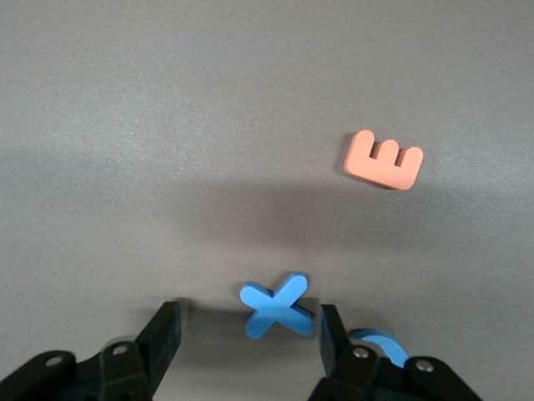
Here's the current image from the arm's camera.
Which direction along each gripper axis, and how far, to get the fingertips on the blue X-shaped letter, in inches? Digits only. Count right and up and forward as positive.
+0.6, +0.6, -0.4
